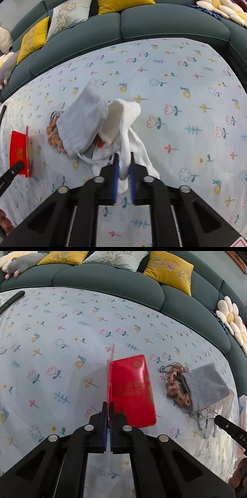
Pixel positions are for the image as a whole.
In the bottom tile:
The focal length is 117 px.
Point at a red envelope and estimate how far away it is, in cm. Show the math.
Position in the image: (132, 391)
Endpoints: (108, 396), (151, 389)
Apparent size = sqrt((151 - 108)^2 + (396 - 389)^2) = 44 px
True size ≈ 5.0 cm
Distance = focal length * true size / apparent size = 117 * 5.0 / 44 = 13.3 cm
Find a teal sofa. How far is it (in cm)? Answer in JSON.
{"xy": [108, 279], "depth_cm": 50.0}
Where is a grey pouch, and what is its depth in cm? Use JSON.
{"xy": [203, 384], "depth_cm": 15.3}
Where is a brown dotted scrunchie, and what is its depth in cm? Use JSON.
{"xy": [174, 384], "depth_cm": 15.8}
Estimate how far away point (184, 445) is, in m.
0.129
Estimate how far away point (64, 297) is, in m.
0.230
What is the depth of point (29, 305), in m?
0.205
